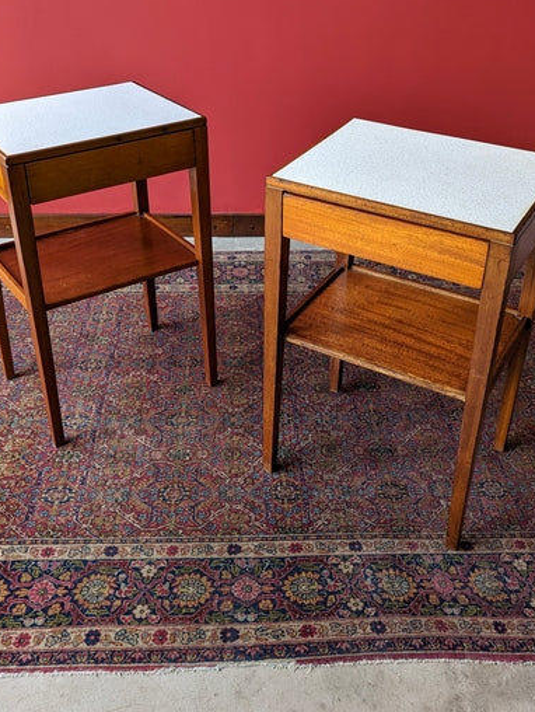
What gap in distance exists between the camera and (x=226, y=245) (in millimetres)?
3081

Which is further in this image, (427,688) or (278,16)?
(278,16)

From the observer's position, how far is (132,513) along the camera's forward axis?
1882mm

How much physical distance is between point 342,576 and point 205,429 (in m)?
0.60

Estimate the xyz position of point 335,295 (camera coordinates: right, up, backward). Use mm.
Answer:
(168, 152, -1931)

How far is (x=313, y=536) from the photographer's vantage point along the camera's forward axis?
182cm

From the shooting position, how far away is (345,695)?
151 cm

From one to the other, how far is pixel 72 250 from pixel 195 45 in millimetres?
1088

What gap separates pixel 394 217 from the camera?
1.46 meters

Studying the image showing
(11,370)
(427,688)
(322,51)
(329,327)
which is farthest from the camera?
(322,51)

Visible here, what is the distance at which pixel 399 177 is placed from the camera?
1.56m

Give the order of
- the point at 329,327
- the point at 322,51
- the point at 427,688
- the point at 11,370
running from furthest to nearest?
the point at 322,51 → the point at 11,370 → the point at 329,327 → the point at 427,688

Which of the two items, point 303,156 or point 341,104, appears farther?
point 341,104

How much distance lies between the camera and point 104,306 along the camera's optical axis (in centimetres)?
269

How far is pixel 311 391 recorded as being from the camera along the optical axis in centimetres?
229

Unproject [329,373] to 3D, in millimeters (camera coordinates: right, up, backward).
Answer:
(185, -51, -2325)

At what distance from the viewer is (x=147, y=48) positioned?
2781 mm

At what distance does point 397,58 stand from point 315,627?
205cm

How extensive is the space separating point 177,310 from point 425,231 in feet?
4.50

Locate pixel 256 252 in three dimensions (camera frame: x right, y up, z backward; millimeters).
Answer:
(-42, 402, -3015)

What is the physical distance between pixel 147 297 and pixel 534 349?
1.23 m

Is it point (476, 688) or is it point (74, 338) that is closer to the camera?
point (476, 688)

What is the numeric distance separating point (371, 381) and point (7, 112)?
1249 millimetres
